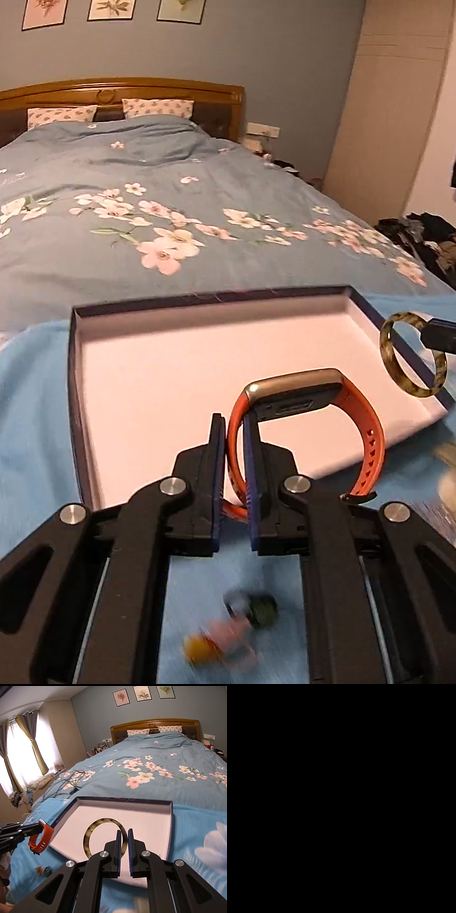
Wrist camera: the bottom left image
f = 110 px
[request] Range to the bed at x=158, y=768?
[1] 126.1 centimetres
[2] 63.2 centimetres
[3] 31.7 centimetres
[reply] 2
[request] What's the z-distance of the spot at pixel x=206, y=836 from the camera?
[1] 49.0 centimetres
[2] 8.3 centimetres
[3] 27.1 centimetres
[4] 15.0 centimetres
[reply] 4
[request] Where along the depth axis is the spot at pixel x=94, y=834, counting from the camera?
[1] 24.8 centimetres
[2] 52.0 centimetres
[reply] 1
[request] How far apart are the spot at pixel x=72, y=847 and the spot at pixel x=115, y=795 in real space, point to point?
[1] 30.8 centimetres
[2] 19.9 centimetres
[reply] 1
